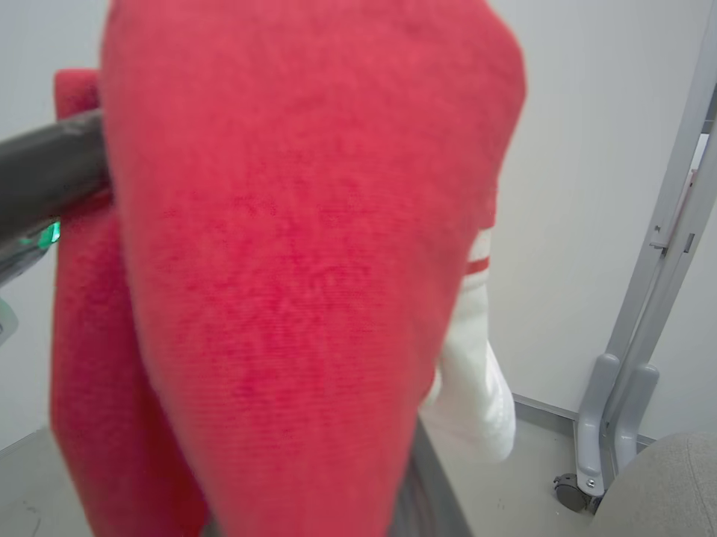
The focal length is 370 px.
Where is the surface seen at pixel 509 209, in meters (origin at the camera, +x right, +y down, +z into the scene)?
(0.302, -0.119, 0.767)

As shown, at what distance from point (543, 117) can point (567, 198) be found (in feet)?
0.513

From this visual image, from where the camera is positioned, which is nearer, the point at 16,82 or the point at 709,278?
the point at 16,82

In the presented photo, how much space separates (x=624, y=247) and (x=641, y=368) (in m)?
0.238

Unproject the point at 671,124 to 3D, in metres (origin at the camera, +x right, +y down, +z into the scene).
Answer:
(0.512, -0.236, 0.629)

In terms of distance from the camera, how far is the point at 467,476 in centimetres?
73.7

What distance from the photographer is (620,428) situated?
2.489ft

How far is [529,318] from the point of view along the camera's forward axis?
0.810m

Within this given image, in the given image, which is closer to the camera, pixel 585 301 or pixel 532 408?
pixel 585 301

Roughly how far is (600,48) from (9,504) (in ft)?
4.293

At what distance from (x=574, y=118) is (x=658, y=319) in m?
0.398

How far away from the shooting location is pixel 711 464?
386 millimetres

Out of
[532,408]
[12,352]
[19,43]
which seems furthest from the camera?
[532,408]

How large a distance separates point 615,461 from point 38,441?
116.5 cm

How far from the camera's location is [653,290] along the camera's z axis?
705 millimetres

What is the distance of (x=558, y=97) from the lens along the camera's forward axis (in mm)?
682

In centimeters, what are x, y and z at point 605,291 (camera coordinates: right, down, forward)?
(46.8, 4.4, 73.7)

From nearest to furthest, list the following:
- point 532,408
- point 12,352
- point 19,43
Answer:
point 19,43, point 12,352, point 532,408

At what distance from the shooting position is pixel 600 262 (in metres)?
0.727

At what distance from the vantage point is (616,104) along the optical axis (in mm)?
651

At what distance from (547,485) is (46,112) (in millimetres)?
1143

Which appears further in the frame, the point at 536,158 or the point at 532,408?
the point at 532,408

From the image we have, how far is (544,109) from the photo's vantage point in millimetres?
695
